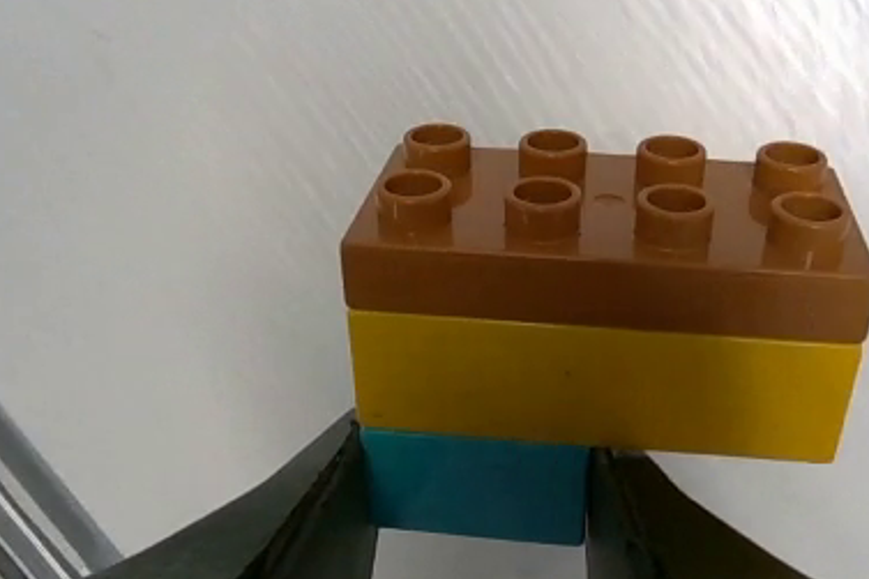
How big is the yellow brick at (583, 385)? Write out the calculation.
Physical span ~ 6.3 cm
Opposite edges: (354, 370), (846, 403)
Span in the image = sqrt((846 - 354)**2 + (403 - 370)**2) = 493 px
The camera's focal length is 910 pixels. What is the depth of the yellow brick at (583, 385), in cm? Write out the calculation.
Distance = focal length * physical span / span in the image = 910 * 6.3 / 493 = 11.6 cm
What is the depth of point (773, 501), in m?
0.235
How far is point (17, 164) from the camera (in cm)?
24.9
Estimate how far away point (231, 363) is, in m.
0.251
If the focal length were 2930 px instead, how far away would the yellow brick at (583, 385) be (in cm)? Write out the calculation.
Distance = focal length * physical span / span in the image = 2930 * 6.3 / 493 = 37.4 cm
